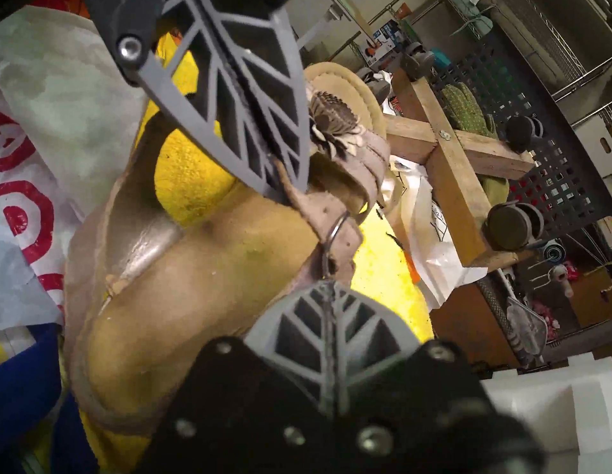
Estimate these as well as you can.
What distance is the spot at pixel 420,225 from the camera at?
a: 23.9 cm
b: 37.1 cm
b: 37.1 cm
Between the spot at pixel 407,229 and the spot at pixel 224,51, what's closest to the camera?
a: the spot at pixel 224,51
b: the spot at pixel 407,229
a: the spot at pixel 224,51
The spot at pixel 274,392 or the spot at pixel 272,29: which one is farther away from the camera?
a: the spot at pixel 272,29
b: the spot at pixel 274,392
a: the spot at pixel 272,29
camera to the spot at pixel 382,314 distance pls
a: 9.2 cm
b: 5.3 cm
a: 9.2 cm
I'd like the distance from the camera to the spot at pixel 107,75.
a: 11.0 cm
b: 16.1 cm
b: 16.1 cm
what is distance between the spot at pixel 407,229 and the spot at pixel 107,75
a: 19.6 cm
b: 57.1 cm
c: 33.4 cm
c: 33.4 cm
